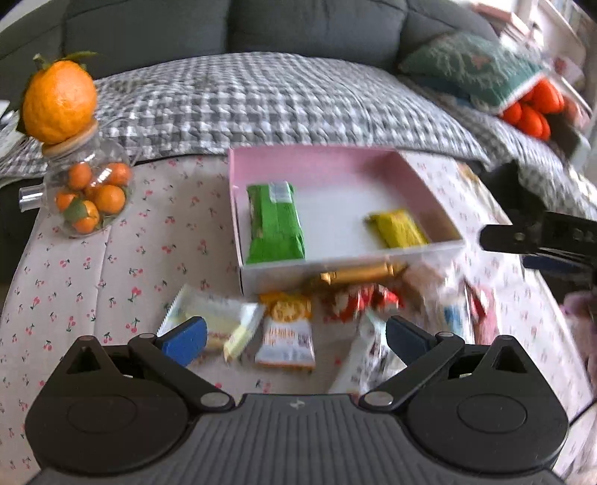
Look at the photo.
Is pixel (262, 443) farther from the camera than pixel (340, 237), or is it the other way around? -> pixel (340, 237)
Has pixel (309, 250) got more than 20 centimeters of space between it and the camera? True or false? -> True
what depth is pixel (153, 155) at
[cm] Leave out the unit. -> 35.7
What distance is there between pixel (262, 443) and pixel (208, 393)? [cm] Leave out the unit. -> 2.2
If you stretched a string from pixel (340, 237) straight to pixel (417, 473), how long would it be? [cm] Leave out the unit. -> 29.3
